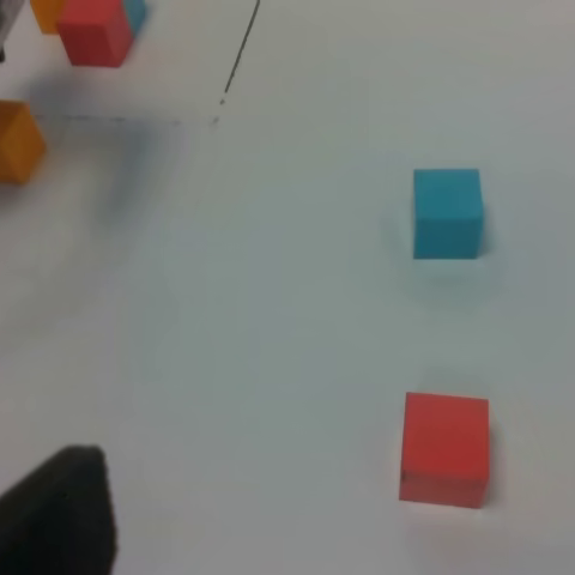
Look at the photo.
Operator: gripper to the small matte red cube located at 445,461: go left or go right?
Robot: Right.
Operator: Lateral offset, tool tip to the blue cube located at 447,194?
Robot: Right: 7.2 cm.
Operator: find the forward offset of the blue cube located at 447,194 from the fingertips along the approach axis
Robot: 32.0 cm.
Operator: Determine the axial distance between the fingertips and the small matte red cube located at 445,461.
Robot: 17.3 cm.
